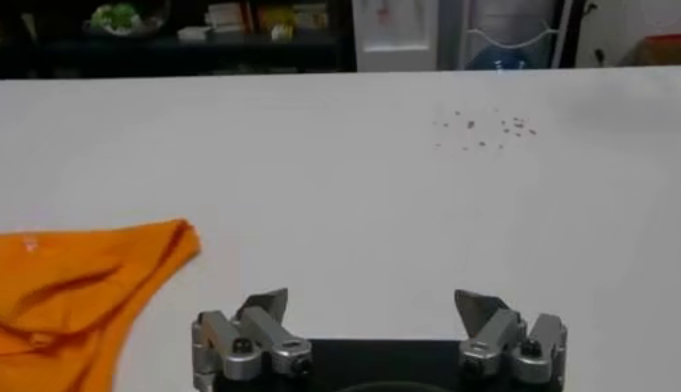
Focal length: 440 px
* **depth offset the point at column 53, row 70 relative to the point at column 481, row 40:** 0.53 meters.
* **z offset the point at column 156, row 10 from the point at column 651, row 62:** 0.32 meters.
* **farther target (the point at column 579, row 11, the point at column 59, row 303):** The point at column 579, row 11.
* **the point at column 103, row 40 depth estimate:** 1.94 meters.
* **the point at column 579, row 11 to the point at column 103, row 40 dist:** 1.95 meters.
